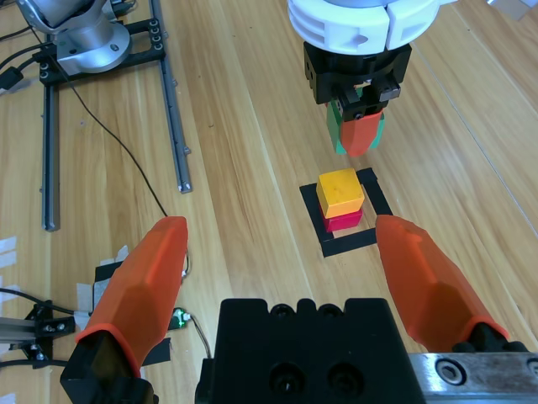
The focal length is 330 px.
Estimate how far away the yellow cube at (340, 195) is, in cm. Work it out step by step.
Physical span: about 4.7 cm
Edge pixels: (334, 172), (345, 213)
Span in the image = sqrt((345 - 334)^2 + (213 - 172)^2) = 42 px
Distance = focal length * physical span / span in the image = 330 * 4.7 / 42 = 36.9 cm
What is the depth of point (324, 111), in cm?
49.2
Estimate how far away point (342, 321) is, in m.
0.078
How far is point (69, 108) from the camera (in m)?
0.528
